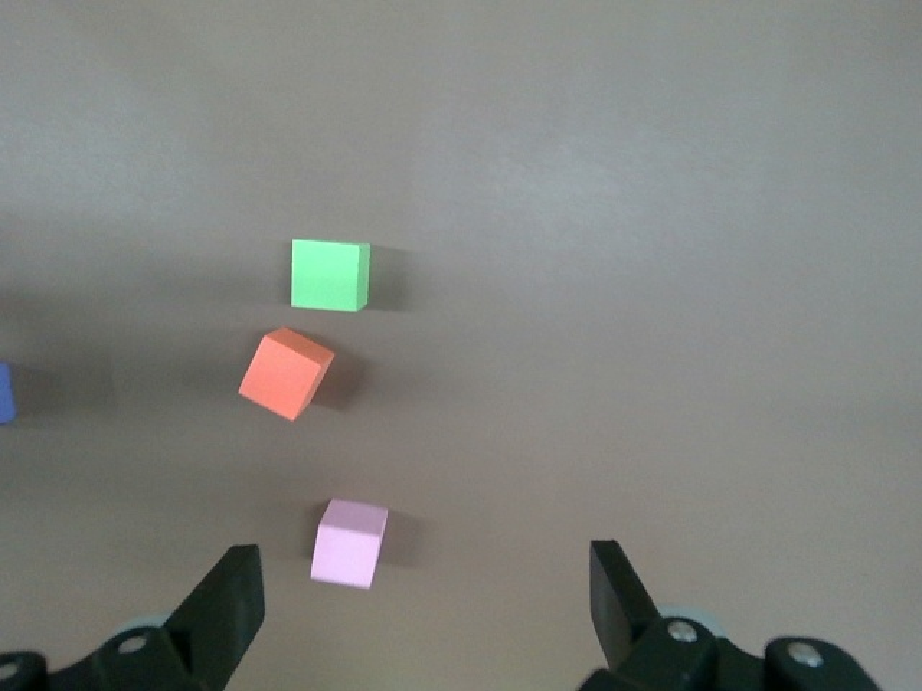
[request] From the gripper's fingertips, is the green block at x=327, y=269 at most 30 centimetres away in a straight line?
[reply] no
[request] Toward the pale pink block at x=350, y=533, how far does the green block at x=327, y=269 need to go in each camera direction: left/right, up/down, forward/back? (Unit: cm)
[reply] right by 0.8 centimetres / down by 25.3 centimetres / forward by 5.8 centimetres
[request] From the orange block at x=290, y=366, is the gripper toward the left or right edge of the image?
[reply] right
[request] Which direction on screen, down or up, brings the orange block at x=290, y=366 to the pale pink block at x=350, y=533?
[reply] down
